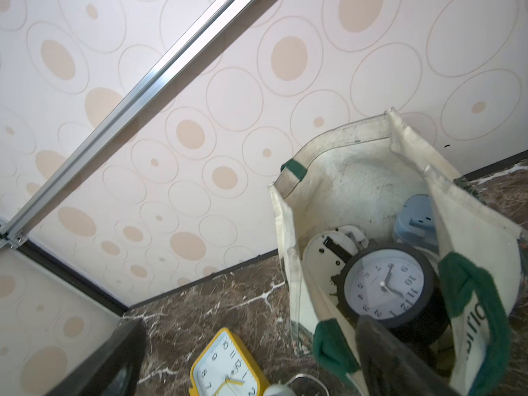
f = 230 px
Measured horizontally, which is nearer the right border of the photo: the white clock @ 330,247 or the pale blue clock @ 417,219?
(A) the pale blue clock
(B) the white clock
(A) the pale blue clock
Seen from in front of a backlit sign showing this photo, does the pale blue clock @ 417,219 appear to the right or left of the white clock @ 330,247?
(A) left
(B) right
(B) right
